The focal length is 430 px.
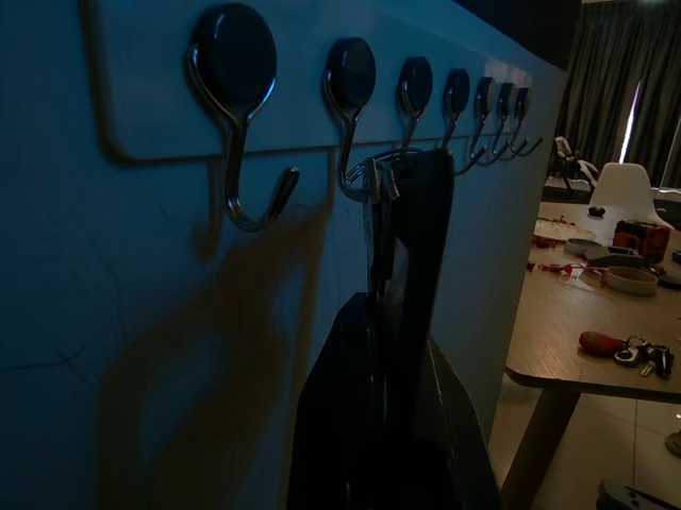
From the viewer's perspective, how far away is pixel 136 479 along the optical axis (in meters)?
0.100

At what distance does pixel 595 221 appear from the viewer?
3.860 feet

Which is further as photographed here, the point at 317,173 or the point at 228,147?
the point at 317,173

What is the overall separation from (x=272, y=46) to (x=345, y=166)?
4.7 centimetres

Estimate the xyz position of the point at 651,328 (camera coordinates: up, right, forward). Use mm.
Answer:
(-108, 468, 653)

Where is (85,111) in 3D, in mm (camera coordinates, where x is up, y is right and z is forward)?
(25, -44, 70)

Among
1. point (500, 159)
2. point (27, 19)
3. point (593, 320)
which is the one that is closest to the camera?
point (27, 19)

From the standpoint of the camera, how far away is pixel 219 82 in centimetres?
8.3

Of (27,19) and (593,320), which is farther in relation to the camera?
(593,320)

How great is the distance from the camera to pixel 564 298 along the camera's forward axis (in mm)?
742

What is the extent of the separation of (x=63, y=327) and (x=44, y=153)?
0.031 meters

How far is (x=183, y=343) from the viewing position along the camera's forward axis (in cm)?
10.2

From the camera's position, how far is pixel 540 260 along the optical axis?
0.900 m

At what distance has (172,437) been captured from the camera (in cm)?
10.6

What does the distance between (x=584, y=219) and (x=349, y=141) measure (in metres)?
1.249

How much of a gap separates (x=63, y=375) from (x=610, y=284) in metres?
0.908

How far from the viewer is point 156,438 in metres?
0.102

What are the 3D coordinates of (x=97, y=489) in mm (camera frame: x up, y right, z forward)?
(-50, -55, 92)

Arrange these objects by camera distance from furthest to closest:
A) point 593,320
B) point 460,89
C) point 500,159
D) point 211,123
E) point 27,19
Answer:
point 593,320 > point 500,159 > point 460,89 > point 211,123 > point 27,19

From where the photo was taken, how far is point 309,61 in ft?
0.353

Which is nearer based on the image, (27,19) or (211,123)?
(27,19)

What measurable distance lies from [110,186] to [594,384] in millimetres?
585

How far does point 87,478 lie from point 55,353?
3.2 centimetres
